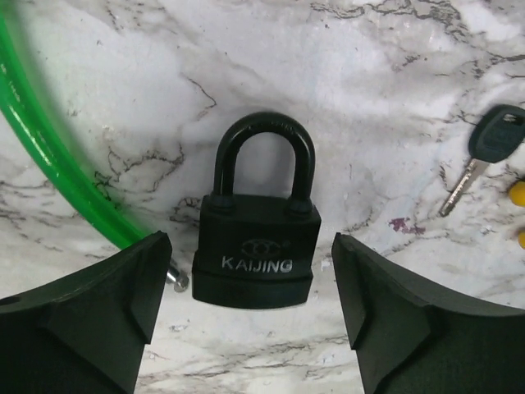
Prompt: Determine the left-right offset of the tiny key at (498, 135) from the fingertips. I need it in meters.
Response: Around 0.120 meters to the right.

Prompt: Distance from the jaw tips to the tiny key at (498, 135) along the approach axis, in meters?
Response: 0.042 meters or so.

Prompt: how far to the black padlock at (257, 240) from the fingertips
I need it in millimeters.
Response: It measures 14 millimeters.

